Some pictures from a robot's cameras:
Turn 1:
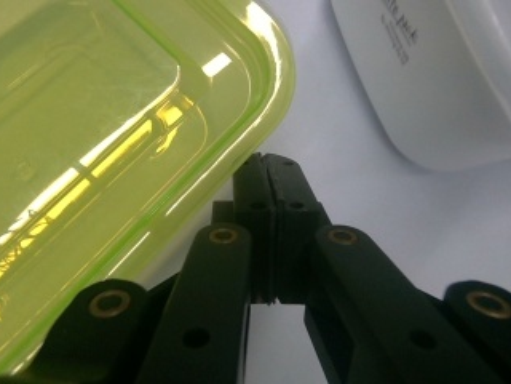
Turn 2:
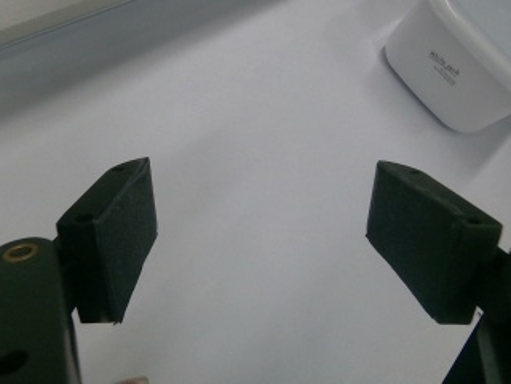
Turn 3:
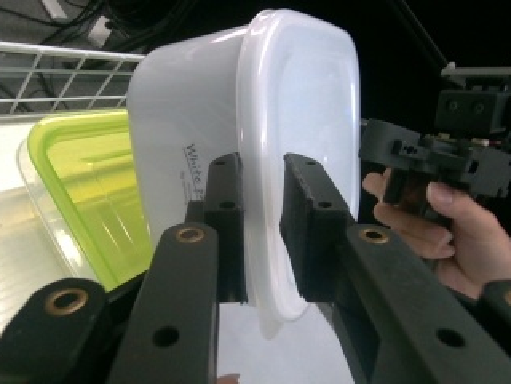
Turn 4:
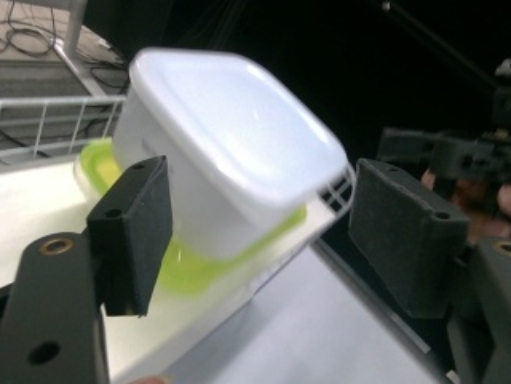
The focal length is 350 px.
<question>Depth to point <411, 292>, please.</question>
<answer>3.4 inches</answer>
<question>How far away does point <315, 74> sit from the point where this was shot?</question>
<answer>42.7 inches</answer>
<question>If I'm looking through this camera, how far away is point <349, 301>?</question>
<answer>24.8 inches</answer>
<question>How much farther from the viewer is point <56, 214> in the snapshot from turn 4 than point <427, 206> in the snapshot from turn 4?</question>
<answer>5.4 inches</answer>
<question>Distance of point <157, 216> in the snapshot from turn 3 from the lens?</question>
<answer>6.5 inches</answer>
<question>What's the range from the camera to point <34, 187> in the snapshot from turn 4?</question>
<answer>8.9 inches</answer>
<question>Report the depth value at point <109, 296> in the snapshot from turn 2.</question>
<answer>3.0 inches</answer>
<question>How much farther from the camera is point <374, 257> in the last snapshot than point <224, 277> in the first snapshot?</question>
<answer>1.5 inches</answer>
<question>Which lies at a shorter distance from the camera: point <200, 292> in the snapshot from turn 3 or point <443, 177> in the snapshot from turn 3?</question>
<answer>point <200, 292> in the snapshot from turn 3</answer>
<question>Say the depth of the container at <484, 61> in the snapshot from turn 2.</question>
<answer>8.8 inches</answer>
